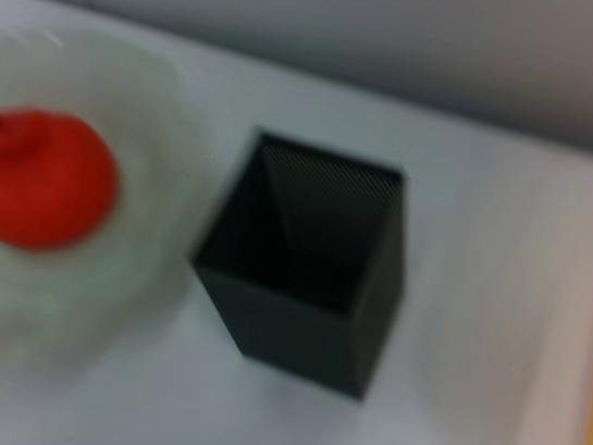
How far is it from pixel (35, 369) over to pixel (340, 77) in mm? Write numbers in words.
two hundred seventy-one millimetres
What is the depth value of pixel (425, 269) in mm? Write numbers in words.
three hundred seventy-nine millimetres
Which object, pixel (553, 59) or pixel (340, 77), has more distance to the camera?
pixel (340, 77)
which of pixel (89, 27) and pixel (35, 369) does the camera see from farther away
pixel (89, 27)
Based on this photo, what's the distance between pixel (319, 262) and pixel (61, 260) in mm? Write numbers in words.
one hundred fifty-eight millimetres
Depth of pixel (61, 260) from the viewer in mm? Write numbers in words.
four hundred nine millimetres
